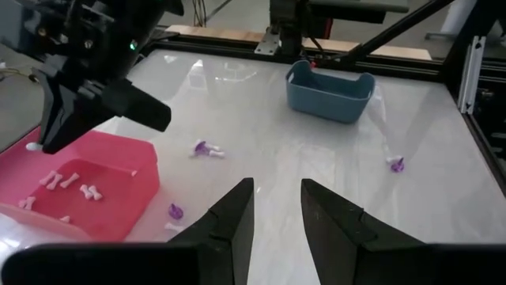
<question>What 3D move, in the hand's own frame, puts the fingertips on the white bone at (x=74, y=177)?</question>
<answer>Go 27cm left, 11cm down and 23cm forward.</answer>
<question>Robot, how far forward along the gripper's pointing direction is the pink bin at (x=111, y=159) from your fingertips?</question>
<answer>Roughly 25cm ahead of the tips.</answer>
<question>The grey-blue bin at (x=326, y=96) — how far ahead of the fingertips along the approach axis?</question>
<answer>Roughly 34cm ahead of the tips.</answer>
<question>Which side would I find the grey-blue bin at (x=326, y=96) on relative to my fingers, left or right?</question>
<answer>My answer: right.</answer>
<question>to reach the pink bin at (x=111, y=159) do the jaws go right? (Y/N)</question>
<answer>N.</answer>
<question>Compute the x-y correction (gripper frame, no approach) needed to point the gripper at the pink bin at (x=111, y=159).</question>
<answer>Move the gripper 22cm left and 9cm down.</answer>
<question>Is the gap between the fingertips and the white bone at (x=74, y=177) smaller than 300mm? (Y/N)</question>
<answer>N.</answer>
